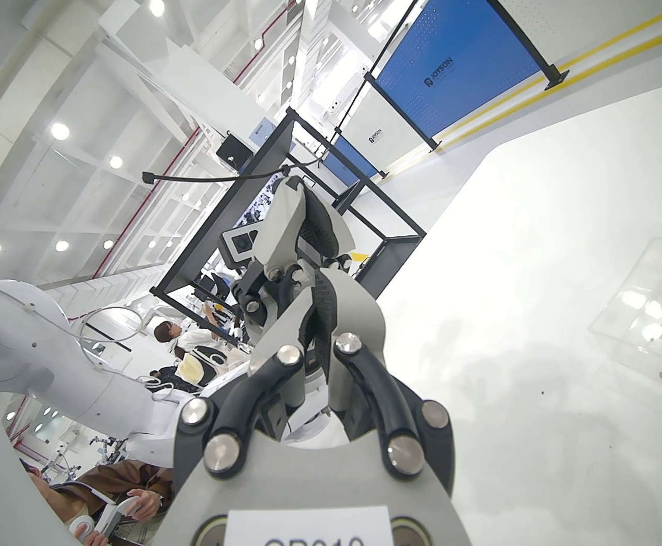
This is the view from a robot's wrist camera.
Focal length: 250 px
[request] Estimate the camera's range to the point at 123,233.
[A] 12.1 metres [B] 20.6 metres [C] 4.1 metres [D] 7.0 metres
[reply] [C] 4.1 metres
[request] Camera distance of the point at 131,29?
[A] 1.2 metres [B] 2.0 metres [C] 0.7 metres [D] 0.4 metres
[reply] [B] 2.0 metres
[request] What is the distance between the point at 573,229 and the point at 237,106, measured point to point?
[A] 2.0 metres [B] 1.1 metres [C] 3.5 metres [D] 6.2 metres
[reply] [C] 3.5 metres
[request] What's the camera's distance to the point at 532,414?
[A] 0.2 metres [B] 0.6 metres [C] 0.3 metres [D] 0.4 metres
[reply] [A] 0.2 metres
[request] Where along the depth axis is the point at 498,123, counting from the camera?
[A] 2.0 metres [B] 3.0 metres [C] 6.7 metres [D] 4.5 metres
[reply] [A] 2.0 metres
